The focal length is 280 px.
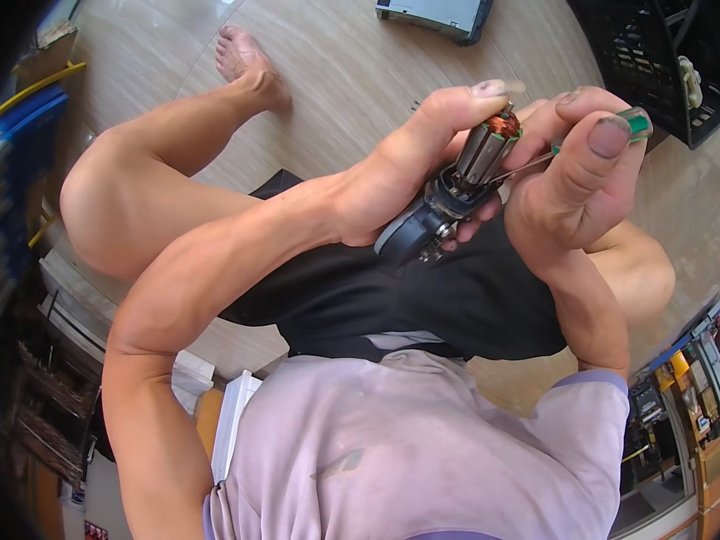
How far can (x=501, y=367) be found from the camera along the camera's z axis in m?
1.260

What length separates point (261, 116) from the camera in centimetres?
48.5

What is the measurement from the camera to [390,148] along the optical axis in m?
0.122

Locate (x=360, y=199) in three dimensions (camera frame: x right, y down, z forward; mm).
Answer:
(0, -37, 142)

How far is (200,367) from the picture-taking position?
111.6 cm

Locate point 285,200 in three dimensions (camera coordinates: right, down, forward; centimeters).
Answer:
(-4.6, -4.3, 16.2)

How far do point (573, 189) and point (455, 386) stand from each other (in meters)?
0.318

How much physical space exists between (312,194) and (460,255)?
0.260 meters

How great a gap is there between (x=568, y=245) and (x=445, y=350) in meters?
0.335

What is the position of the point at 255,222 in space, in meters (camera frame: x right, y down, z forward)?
(-0.067, -0.031, 0.165)

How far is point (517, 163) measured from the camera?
4.56 inches

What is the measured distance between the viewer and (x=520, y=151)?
0.364ft

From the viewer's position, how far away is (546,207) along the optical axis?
0.105m

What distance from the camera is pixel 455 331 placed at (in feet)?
1.181

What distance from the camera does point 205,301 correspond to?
0.592 feet
